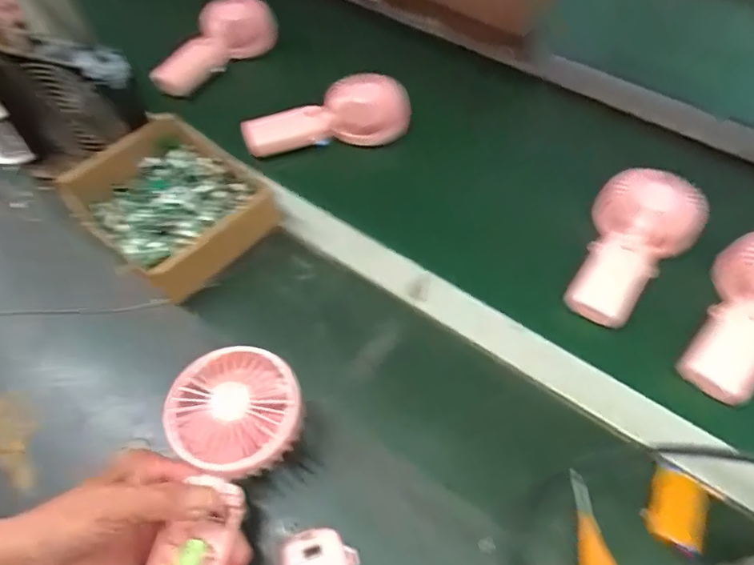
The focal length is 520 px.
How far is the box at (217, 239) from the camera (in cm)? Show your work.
Endpoints: (112, 144), (230, 263)
Actual span ~ 16.9 cm
Span in pixels = sqrt((230 - 112)**2 + (263 - 144)**2) = 168 px
Distance from the camera = focal length * actual span / span in pixels = 520 * 16.9 / 168 = 52.3 cm
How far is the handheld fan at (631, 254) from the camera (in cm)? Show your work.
Endpoints: (673, 173), (583, 317)
Actual span ~ 16.6 cm
Span in pixels = sqrt((673 - 583)**2 + (317 - 173)**2) = 170 px
Distance from the camera = focal length * actual span / span in pixels = 520 * 16.6 / 170 = 50.8 cm
